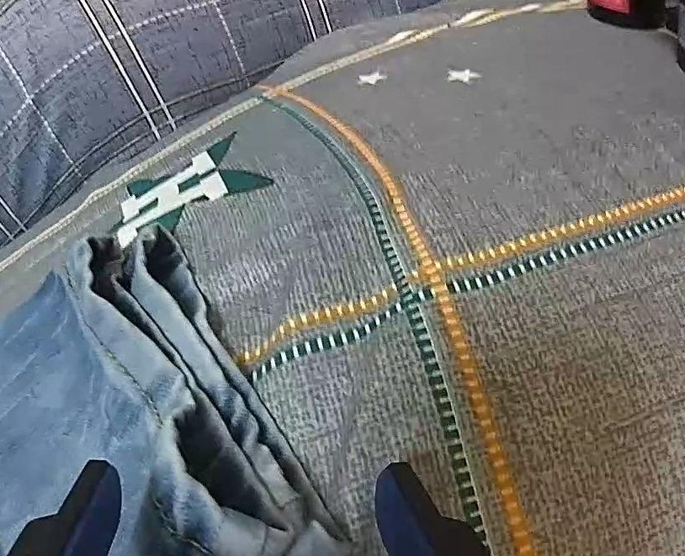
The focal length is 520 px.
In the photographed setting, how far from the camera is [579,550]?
11.2 centimetres

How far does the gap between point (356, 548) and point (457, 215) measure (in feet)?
0.422

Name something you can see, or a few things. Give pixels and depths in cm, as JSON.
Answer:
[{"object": "grey patterned bedcover", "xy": [613, 328], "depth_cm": 15.3}]

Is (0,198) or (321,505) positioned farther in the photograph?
(0,198)

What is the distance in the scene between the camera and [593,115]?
9.01 inches

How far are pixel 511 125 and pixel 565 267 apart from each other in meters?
0.094

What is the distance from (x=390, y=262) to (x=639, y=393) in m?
0.099

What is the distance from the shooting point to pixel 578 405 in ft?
0.454

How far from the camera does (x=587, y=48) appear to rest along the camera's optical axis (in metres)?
0.275

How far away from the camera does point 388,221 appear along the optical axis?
20.8cm

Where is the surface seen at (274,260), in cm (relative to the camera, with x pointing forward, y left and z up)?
(21.0, 2.7, 0.7)

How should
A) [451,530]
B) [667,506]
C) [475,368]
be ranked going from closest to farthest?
[451,530] → [667,506] → [475,368]

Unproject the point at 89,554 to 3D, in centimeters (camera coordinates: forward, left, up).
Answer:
(8.0, 4.6, -5.2)

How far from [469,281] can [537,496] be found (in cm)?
7.7

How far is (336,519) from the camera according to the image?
0.133 m

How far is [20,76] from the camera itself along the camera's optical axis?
0.952ft

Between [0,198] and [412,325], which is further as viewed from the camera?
[0,198]

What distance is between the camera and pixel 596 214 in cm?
18.6
